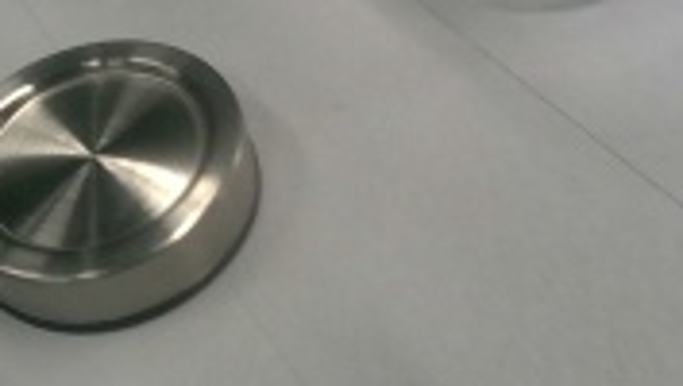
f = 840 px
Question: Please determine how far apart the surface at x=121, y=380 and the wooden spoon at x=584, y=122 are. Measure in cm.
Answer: not in frame

Question: How far does the camera sit from the surface at x=206, y=156 in cm?
Answer: 19

Question: Camera-to-surface at x=464, y=94 range in cm?
Answer: 22

Question: How far off is the lid at x=98, y=175 from the surface at x=437, y=241 in cm?
Answer: 8

